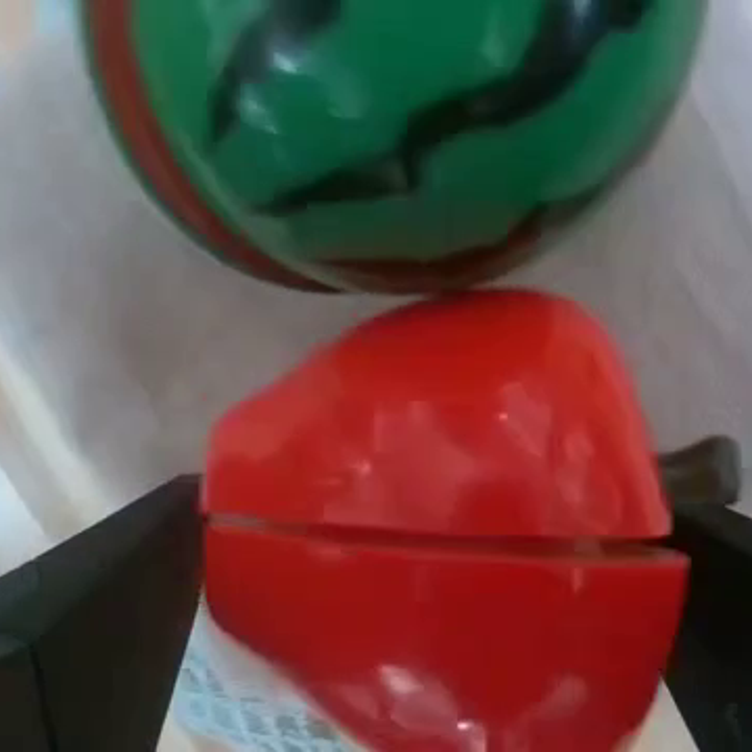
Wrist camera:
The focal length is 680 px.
The side-to-side move that centers the gripper on the cloth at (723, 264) is 5.5 cm to the right.
To line up on the cloth, the camera view shows the gripper should go up.
In the gripper's forward direction, the gap from the tips to the cloth measures 2.0 cm.
